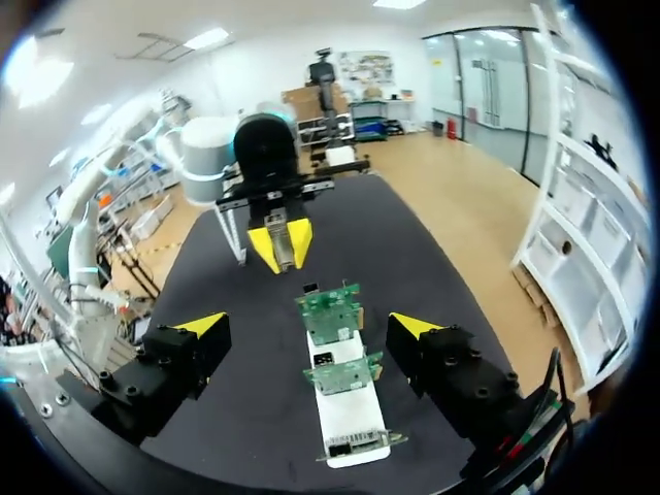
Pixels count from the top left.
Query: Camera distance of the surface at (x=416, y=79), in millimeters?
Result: about 2981 mm
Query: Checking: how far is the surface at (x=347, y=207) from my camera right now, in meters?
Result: about 0.587 m
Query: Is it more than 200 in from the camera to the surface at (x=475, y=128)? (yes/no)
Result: no
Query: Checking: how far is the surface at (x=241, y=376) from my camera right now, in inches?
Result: about 10.9 in
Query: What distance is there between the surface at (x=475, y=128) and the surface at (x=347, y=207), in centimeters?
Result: about 379.3 cm
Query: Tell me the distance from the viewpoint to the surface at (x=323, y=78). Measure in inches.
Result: about 65.7 in
